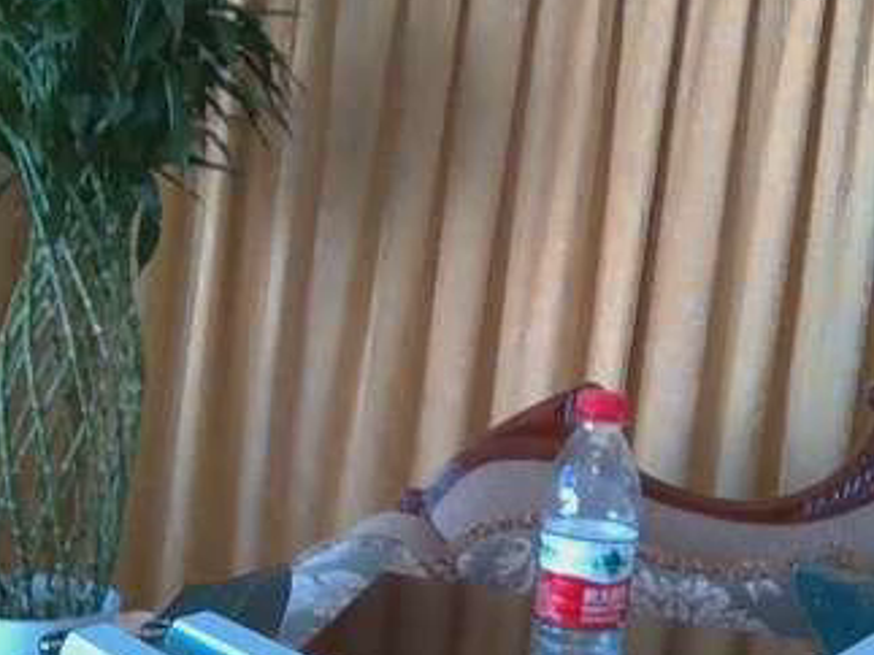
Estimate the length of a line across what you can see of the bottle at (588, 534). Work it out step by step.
True span ≈ 6.0 cm
Opposite edges: (543, 530), (637, 540)
Span in the image = √((637 - 543)² + (540 - 530)²) = 95 px
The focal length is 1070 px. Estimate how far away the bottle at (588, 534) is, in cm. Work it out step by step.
Depth = focal length × true span / span in the image = 1070 × 6.0 / 95 = 67.6 cm
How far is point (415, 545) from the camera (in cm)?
189.4
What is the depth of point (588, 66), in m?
2.61
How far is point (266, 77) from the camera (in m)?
2.27
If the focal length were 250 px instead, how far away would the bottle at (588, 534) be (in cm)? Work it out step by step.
Depth = focal length × true span / span in the image = 250 × 6.0 / 95 = 15.8 cm
